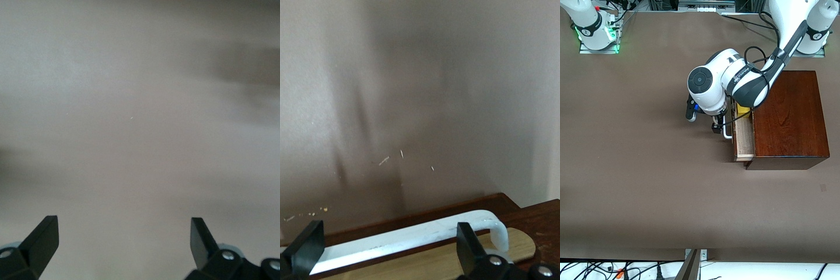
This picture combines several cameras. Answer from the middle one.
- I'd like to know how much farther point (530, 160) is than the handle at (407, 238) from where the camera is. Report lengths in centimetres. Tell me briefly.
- Depth difference is 18.9 cm.
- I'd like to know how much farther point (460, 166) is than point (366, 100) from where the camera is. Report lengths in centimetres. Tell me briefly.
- Depth difference is 5.6 cm.
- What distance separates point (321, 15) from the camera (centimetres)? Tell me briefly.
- Somewhere near 22.4 cm.
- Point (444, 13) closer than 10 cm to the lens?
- No
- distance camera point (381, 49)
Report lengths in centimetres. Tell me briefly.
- Roughly 24.7 cm from the viewpoint.
